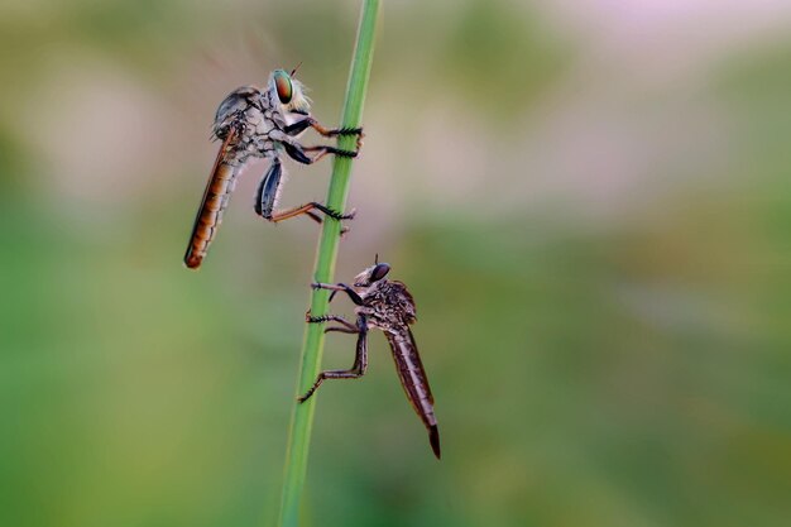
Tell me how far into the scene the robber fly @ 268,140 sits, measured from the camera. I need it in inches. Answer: 2.8
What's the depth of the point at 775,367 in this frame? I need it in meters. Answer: 0.090
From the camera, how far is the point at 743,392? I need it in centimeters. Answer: 9.4
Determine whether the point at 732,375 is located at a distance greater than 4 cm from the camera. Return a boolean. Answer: true
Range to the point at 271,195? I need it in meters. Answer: 0.069
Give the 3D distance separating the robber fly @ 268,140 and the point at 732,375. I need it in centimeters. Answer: 5.6
